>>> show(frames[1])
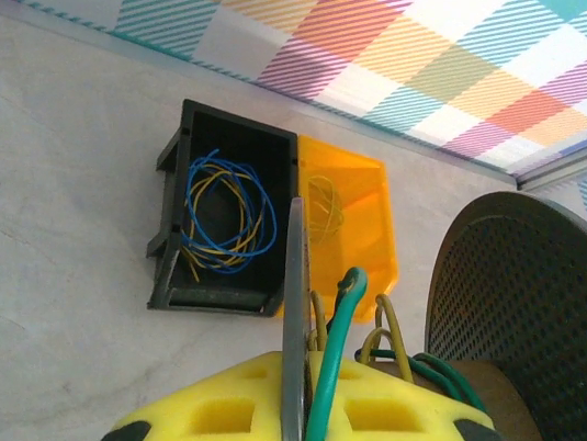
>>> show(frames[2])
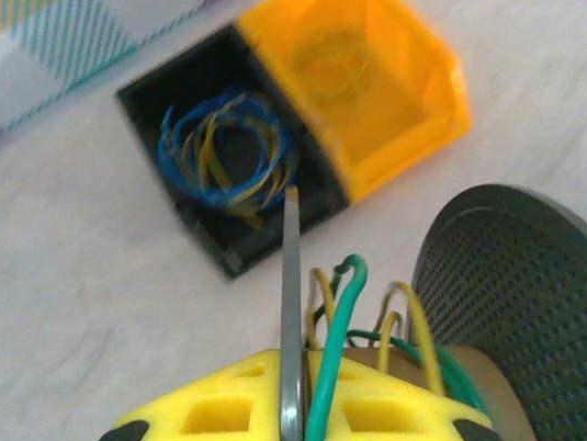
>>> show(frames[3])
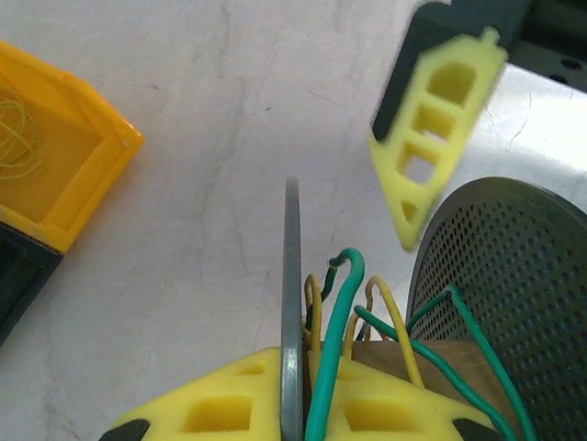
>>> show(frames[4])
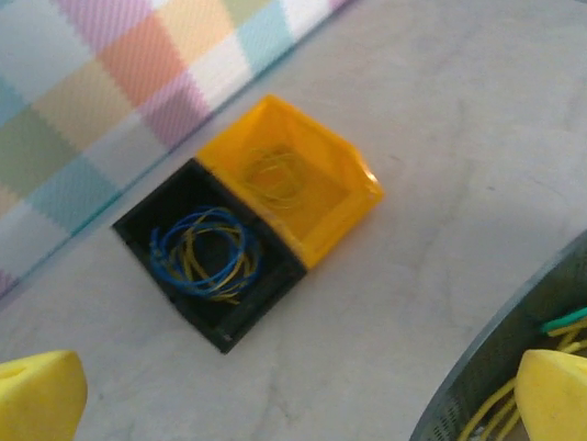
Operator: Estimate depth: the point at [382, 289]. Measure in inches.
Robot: Depth: 18.0 in.
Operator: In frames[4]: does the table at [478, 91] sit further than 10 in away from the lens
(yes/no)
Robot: yes
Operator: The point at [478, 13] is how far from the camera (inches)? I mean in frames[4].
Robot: It's about 24.4 in away.
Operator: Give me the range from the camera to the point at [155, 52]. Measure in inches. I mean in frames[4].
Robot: Approximately 20.9 in.
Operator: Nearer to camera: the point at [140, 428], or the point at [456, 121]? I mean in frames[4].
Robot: Closer: the point at [140, 428]
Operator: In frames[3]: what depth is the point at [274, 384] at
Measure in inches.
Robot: Estimated at 2.9 in.
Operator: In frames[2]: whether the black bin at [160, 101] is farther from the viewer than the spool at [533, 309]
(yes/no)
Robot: yes
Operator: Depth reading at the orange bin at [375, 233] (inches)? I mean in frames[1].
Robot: I'd estimate 19.1 in.
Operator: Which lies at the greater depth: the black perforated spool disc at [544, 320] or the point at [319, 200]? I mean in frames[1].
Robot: The farther one is the point at [319, 200].
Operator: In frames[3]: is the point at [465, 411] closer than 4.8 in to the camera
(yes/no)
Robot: yes
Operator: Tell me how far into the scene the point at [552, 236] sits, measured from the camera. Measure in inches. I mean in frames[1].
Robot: The point at [552, 236] sits about 4.0 in away.
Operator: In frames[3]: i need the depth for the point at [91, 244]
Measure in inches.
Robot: Maybe 15.0 in.
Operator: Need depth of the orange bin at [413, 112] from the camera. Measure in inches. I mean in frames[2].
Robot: Estimated at 15.6 in.
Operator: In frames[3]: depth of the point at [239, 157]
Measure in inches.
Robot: Maybe 16.2 in.
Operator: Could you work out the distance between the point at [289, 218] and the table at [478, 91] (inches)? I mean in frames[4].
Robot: About 11.8 in.
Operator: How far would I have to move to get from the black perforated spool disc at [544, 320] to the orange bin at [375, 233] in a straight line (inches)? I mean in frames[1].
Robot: Around 15.1 in, point to point.
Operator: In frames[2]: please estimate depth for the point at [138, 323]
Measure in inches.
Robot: The point at [138, 323] sits about 15.1 in away.
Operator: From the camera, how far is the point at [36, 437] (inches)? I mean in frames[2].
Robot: That's 14.5 in.
